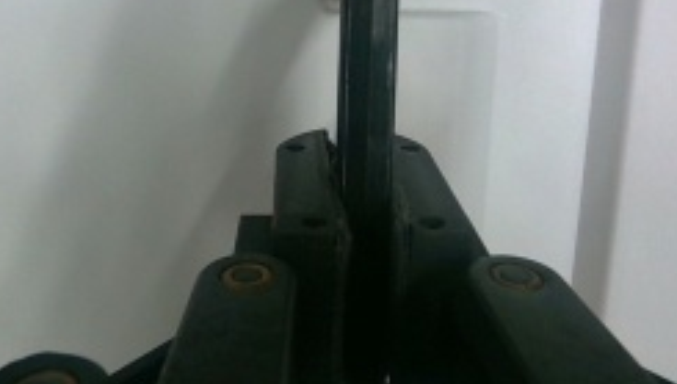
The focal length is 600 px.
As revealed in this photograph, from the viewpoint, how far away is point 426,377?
8.3 cm

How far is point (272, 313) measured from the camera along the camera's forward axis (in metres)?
0.069

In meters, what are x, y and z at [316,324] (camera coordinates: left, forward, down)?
(0.003, 0.080, 0.017)

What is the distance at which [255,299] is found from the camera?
0.233 ft

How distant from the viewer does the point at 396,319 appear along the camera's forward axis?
81 millimetres

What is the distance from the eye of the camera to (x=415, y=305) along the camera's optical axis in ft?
0.265

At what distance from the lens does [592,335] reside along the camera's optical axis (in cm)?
6.7

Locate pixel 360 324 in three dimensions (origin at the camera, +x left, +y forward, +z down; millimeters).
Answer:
(-3, 86, 19)

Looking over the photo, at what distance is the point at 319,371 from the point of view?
0.267 ft

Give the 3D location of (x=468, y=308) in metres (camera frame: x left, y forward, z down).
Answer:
(-0.015, 0.075, 0.014)

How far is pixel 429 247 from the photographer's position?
0.260ft

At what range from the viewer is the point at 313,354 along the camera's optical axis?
8.1 cm
